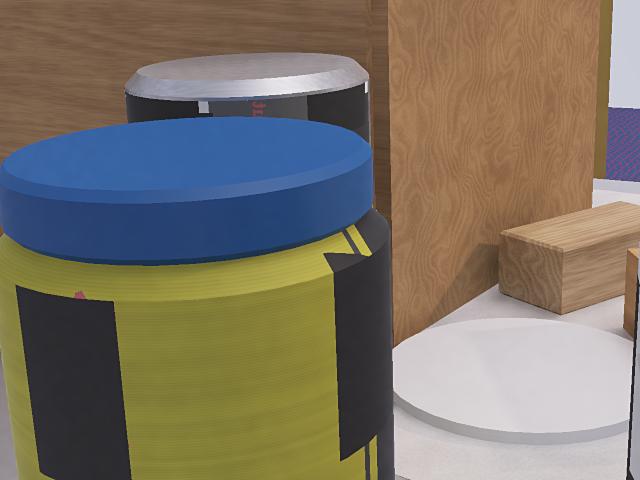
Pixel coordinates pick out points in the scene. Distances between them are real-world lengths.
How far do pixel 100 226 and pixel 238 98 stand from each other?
9.3 cm

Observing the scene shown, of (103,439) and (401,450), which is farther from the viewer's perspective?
(401,450)

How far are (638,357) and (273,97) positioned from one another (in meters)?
0.16

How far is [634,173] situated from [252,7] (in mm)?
3412

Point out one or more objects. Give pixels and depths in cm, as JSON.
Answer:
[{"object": "coaster", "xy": [516, 380], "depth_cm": 33.6}, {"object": "block", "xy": [569, 258], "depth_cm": 39.5}]

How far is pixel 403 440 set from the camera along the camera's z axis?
0.31 meters

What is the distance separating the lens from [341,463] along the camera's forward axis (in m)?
0.21

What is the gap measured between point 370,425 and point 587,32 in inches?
12.44

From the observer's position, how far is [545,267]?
0.40m

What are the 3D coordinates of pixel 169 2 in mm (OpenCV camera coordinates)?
(-58, -92, 394)

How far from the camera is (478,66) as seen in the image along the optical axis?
0.40 meters

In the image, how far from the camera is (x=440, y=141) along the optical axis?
1.255 feet

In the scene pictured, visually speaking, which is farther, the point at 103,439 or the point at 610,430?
the point at 610,430

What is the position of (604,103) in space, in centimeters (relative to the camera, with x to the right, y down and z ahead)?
(83.5, -40.0, 299.4)

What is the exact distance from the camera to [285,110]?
279mm

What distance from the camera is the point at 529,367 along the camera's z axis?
346 mm

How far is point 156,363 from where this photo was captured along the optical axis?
0.19 meters

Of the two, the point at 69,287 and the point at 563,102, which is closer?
the point at 69,287
